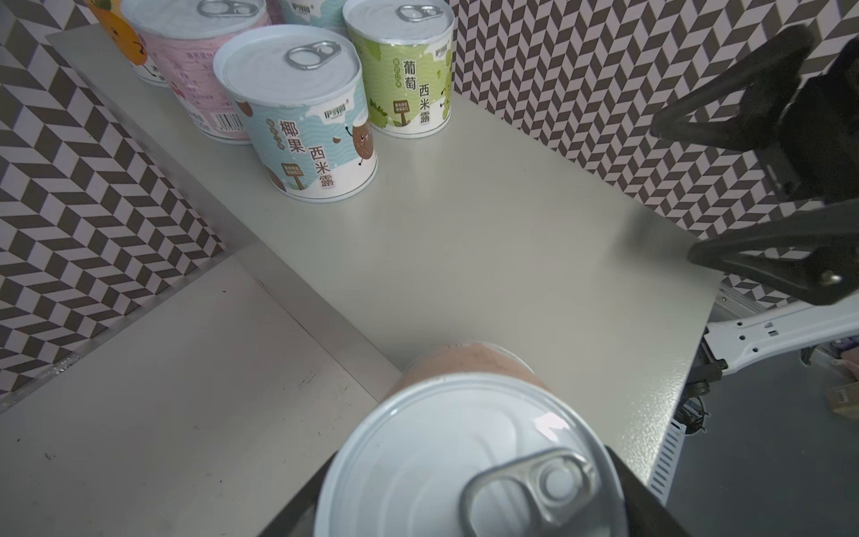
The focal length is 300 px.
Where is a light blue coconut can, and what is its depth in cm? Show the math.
Position in the image: (287, 70)
Edges: (250, 138), (362, 81)
Apparent size = √((362 − 250)² + (138 − 81)²) = 126 px
Real size ≈ 6.8 cm
Distance from the camera = focal length × real size ÷ apparent size = 300 × 6.8 ÷ 126 = 16.2 cm
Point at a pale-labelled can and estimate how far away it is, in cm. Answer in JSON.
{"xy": [183, 28], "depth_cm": 16.9}
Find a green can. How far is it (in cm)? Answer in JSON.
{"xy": [401, 34], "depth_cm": 19.8}
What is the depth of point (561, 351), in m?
0.17
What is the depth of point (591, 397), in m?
0.16
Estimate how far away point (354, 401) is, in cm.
47.0
